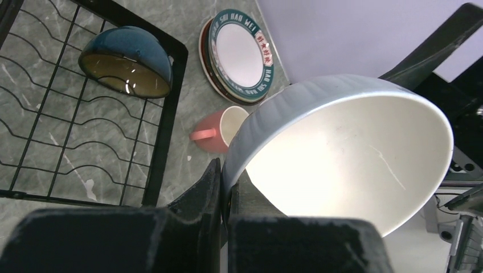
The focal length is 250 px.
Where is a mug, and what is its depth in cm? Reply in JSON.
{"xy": [215, 131], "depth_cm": 42.1}
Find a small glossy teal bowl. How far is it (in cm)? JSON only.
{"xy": [109, 66], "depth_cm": 33.1}
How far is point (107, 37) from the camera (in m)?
0.301
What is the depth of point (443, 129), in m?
0.110
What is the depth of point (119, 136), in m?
0.398
